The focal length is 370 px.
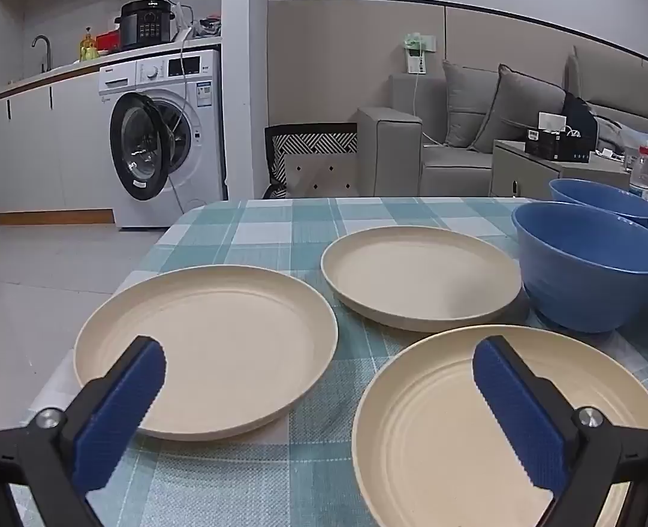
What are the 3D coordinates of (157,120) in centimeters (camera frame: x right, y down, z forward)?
(-64.6, -54.2, 124.2)

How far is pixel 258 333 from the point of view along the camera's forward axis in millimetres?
288

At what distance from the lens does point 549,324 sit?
0.289 meters

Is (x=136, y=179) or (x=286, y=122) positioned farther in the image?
(x=286, y=122)

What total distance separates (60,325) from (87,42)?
5.861 ft

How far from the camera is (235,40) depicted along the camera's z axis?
4.416ft

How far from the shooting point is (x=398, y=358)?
0.224m

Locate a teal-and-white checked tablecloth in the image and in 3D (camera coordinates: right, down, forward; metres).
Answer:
[263,511], at (-0.030, 0.128, 0.155)

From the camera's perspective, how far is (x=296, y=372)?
251 mm

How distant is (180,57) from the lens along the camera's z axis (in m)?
1.336

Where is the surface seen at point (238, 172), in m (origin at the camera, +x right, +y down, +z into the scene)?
(-0.393, -0.416, 1.624)

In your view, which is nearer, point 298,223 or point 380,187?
point 298,223

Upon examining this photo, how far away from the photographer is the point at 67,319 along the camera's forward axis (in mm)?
1020

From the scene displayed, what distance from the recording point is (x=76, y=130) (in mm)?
1541

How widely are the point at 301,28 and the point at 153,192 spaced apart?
123.9cm

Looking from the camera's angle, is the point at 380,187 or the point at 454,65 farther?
the point at 454,65

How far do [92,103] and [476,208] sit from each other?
6.037 ft

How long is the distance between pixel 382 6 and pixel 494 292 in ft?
6.630
